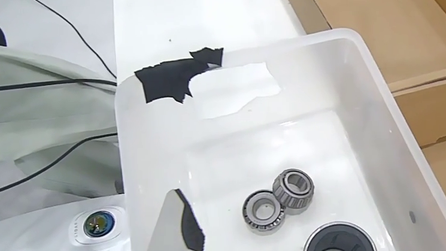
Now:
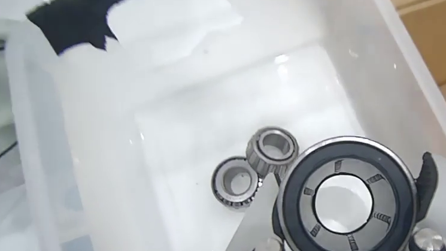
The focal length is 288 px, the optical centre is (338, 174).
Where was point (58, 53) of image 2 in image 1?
[148, 101]
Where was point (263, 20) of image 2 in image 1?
[295, 92]
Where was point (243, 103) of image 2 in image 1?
[271, 150]
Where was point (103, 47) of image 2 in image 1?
[181, 101]
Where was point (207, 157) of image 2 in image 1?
[238, 189]
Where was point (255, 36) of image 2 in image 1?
[288, 102]
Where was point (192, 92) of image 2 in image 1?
[232, 139]
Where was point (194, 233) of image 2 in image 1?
[221, 249]
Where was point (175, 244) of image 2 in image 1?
out of view
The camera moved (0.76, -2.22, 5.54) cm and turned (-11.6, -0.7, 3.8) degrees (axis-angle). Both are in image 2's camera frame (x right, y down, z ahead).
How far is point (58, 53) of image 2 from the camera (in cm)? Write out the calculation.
In image 1: (148, 101)
Lens distortion: too large to triangulate
Depth by eye ≈ 15.6 cm
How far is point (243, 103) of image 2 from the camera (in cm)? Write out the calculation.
In image 1: (271, 150)
Lens distortion: small
With the camera's turn undone = (271, 150) rotated by (11.6, 0.7, -3.8) degrees = (269, 94)
Parallax in x = 269 − 243 = 26 px
Pixels from centre = 269 − 338 = -69 px
Depth = (focal length × move right − pixels from centre × move ahead) ÷ parallax = (288 × 0.76 − (-69) × 5.54) ÷ 26 = (218.88 − (-382.26)) ÷ 26 = 601.14 ÷ 26 = 23.1 cm
